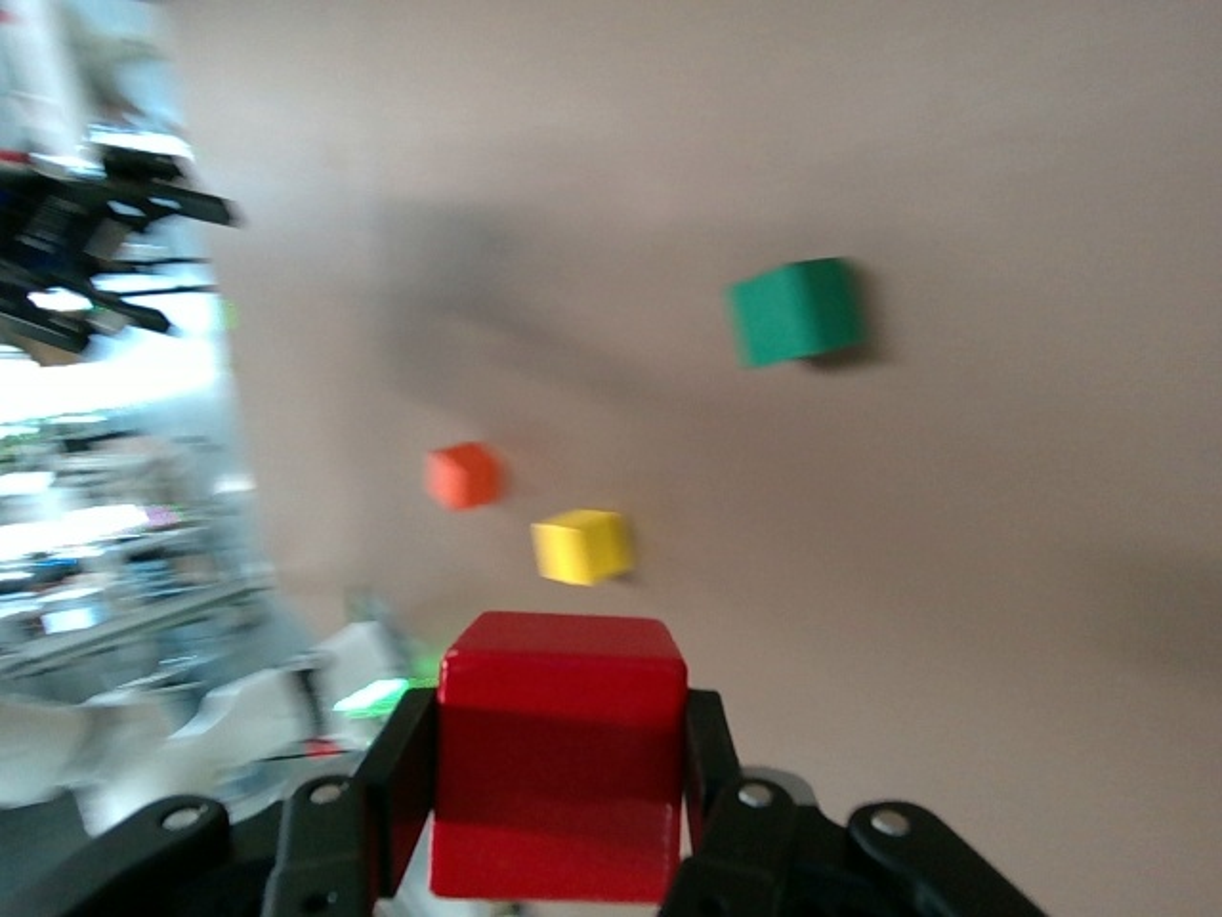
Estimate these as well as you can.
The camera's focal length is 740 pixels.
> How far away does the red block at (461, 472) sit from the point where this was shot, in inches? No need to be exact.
approx. 29 in
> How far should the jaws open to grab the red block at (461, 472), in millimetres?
approx. 76 mm
